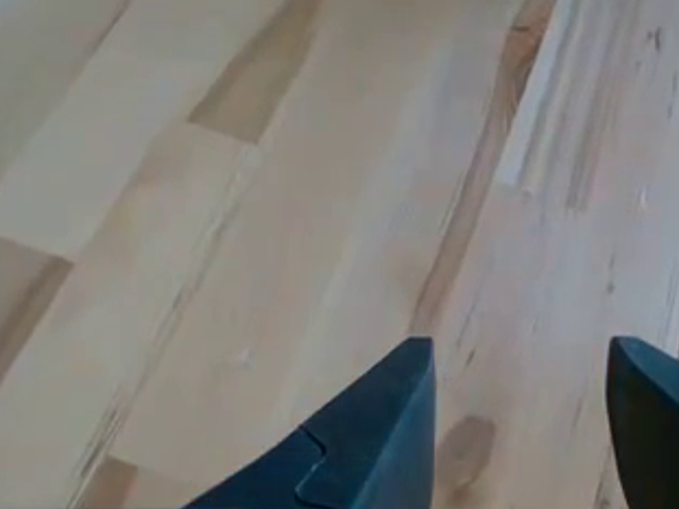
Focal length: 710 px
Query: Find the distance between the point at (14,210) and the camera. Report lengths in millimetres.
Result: 284 millimetres
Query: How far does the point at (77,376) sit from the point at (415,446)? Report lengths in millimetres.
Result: 198 millimetres
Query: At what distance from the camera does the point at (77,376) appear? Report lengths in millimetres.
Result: 256 millimetres
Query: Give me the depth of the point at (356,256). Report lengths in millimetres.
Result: 269 millimetres
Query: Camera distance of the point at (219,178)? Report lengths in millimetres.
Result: 286 millimetres
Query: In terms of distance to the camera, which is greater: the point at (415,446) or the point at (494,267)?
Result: the point at (494,267)
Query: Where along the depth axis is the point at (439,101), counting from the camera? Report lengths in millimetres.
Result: 298 millimetres
